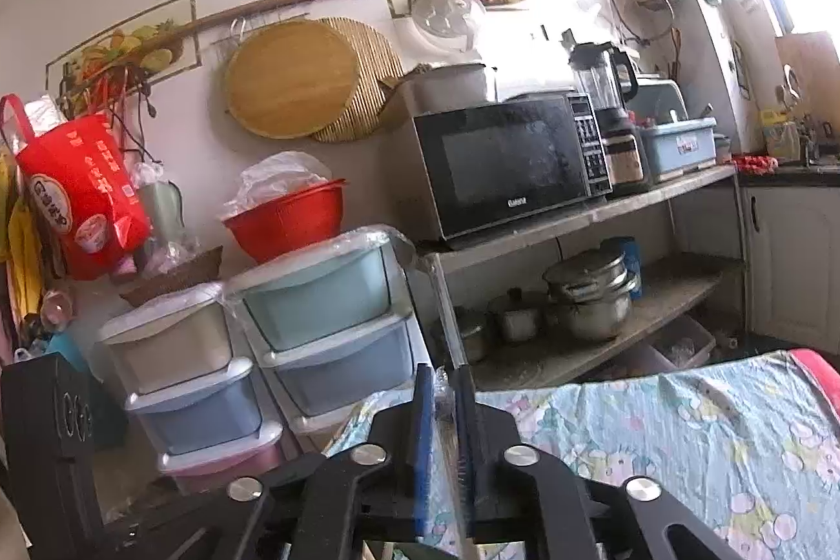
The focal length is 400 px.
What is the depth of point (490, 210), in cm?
80.2
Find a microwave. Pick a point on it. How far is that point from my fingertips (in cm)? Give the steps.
Where the fingertips would meet: pixel (444, 389), depth ≈ 12.9 cm
Microwave: pixel (471, 168), depth ≈ 77.8 cm
Ahead = object depth - fingertip depth = 77.8 - 12.9 = 64.9 cm
Right of the fingertips ≈ 6.0 cm
Down from the fingertips ≈ -26.0 cm
Straight-line distance = √(ahead² + right² + down²) = √(64.9² + 6.0² + (-26.0)²) = 70.2 cm
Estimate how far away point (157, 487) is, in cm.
85.8
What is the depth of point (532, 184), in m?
0.832
